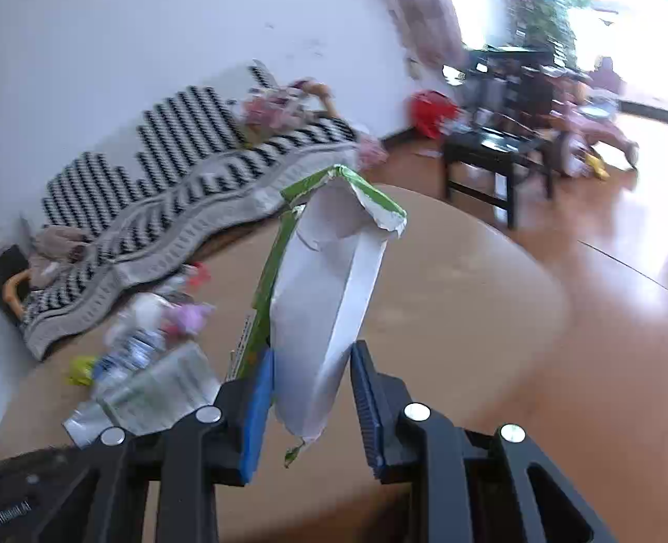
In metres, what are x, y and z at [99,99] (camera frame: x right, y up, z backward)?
(-1.261, 0.958, -1.200)

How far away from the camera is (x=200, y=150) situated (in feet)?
4.65

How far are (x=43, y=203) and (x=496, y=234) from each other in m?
1.96

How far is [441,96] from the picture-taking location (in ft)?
6.69

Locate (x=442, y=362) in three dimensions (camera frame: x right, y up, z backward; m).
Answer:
(0.101, -0.083, -0.274)

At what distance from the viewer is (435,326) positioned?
31.0 cm

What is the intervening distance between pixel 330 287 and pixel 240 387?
5.3cm

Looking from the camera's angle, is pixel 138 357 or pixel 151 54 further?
pixel 151 54

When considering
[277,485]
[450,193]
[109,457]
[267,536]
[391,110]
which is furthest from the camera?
[391,110]

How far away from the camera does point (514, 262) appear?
13.28 inches

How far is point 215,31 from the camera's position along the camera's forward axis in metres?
1.36

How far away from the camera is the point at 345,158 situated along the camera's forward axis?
1.21 meters

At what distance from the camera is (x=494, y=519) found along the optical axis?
0.06 metres

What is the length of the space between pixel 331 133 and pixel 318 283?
117.8 centimetres

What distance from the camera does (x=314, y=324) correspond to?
12.5cm

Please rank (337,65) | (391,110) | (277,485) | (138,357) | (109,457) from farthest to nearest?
(391,110)
(337,65)
(138,357)
(277,485)
(109,457)

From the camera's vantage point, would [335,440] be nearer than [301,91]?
Yes

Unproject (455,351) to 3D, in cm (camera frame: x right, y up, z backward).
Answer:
(11.5, -7.4, -27.8)

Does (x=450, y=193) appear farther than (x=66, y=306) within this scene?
Yes

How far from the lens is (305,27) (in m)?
1.58

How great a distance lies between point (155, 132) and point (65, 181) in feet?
1.91

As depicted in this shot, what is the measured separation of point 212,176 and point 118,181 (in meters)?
0.65

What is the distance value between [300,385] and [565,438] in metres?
0.21
